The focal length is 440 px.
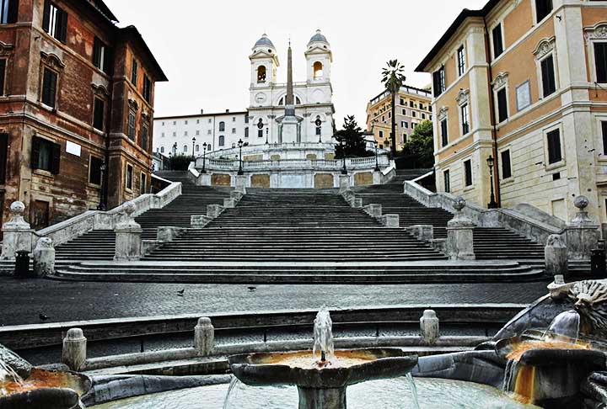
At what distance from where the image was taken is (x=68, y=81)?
1030 inches

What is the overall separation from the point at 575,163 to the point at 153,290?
1819 cm

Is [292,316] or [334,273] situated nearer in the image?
[292,316]

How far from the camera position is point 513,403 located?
443cm

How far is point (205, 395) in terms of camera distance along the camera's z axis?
16.1 feet

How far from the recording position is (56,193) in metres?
24.5

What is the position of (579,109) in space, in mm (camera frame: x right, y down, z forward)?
(12342, -4240, 19891)

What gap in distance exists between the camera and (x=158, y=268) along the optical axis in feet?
50.7

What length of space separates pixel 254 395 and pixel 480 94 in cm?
2658

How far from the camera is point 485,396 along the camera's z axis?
4.71m

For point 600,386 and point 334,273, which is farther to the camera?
point 334,273

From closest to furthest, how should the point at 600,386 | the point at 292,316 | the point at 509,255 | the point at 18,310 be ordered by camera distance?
the point at 600,386 < the point at 292,316 < the point at 18,310 < the point at 509,255

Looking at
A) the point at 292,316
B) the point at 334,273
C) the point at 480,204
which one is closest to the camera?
the point at 292,316

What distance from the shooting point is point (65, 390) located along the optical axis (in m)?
3.11

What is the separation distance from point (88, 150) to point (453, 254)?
73.8 ft

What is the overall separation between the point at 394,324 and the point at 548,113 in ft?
61.2

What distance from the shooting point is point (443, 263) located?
50.5 feet

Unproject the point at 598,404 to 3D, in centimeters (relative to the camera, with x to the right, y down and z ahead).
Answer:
(256, 173, 386)

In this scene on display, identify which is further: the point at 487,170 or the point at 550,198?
the point at 487,170

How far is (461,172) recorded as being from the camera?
97.5 feet

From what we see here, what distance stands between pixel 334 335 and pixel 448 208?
2087 cm

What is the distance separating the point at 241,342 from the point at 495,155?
23.9m

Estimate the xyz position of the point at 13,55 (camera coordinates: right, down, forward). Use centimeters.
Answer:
(-1508, -773, 2311)
